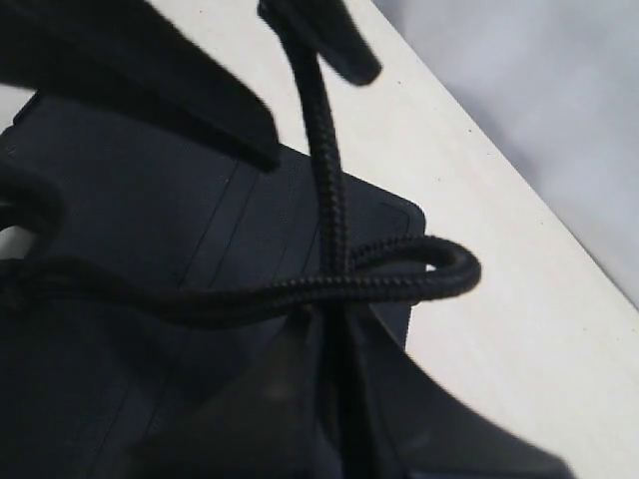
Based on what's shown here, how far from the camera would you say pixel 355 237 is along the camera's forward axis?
0.839 feet

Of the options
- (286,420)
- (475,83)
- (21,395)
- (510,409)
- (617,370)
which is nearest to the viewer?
(286,420)

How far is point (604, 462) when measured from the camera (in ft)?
1.032

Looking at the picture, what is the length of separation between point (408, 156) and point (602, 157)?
141mm

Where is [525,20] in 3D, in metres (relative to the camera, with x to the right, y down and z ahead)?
(0.155, -0.149, 0.371)

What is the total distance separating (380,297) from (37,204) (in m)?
0.170

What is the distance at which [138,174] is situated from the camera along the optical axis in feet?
0.762

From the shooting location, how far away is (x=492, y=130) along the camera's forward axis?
43.0 centimetres

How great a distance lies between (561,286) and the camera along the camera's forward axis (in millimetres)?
373

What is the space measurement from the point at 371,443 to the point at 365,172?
308 mm

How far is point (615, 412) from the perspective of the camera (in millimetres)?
336

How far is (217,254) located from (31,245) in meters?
0.074

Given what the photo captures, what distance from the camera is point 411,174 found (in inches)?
14.85

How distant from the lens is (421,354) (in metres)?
0.307

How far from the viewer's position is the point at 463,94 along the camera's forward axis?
438 mm

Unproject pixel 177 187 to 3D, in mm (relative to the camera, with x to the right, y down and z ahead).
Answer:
(-67, -16, 236)

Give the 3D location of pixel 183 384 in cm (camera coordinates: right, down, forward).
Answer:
(-5.4, 6.6, 19.9)

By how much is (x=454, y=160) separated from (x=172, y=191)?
24.8 centimetres

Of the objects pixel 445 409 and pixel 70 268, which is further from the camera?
pixel 70 268

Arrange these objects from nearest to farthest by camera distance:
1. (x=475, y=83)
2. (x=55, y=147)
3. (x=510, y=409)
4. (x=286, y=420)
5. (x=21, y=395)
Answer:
(x=286, y=420), (x=21, y=395), (x=55, y=147), (x=510, y=409), (x=475, y=83)

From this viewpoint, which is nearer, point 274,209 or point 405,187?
point 274,209

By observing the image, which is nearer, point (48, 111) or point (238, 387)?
point (238, 387)

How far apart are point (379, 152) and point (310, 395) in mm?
316
